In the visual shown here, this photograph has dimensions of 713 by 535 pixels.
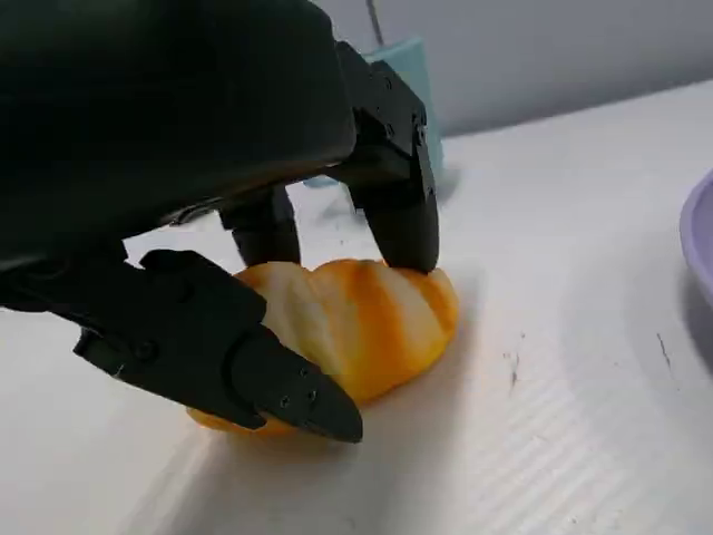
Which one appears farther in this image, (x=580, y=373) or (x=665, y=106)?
(x=665, y=106)

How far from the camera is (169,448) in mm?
156

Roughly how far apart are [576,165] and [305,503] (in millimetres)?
216

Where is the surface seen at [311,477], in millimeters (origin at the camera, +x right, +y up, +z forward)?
(-15, -60, 126)

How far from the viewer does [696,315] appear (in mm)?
130

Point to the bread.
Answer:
(341,322)

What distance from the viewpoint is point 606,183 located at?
0.212m

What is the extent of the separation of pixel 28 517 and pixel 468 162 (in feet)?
0.945

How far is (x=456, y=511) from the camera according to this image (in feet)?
0.341

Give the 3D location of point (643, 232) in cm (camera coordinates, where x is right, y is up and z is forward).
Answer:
(11.1, 1.5, 17.1)

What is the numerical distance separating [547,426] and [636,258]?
0.083 m

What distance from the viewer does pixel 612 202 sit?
196 mm

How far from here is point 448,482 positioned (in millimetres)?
111

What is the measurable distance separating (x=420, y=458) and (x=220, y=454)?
6.9cm

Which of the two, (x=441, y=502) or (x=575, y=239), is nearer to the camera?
(x=441, y=502)

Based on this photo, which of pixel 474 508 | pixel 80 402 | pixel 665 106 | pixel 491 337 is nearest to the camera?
pixel 474 508

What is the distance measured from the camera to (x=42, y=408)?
0.674ft

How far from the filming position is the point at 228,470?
138mm
